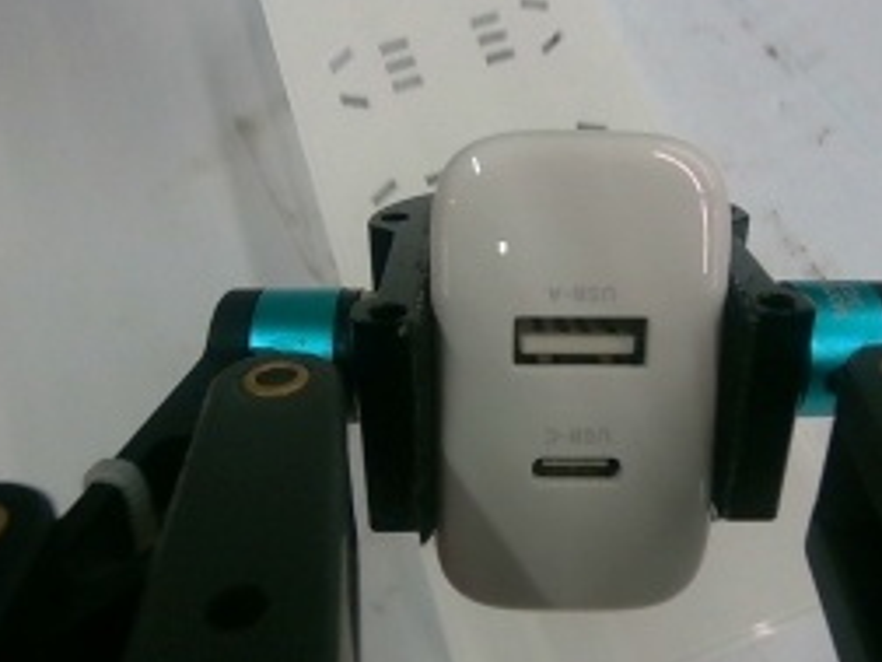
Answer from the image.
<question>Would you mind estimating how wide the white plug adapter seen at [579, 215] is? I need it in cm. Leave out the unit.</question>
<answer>3.3</answer>
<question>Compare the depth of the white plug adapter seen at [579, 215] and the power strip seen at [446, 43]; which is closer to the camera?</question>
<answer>white plug adapter</answer>
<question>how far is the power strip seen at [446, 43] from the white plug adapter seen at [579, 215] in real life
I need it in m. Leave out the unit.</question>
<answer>0.125</answer>
